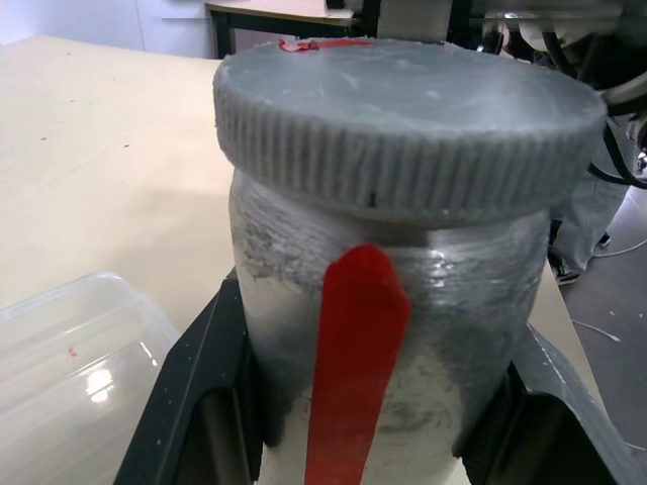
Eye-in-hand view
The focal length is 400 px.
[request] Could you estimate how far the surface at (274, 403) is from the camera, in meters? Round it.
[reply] approximately 0.07 meters
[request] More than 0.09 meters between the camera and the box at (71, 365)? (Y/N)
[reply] Y
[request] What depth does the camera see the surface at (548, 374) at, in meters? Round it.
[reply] approximately 0.06 meters
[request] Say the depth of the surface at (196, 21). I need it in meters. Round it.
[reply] approximately 1.03 meters
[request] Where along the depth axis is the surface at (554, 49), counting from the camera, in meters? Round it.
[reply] approximately 0.21 meters
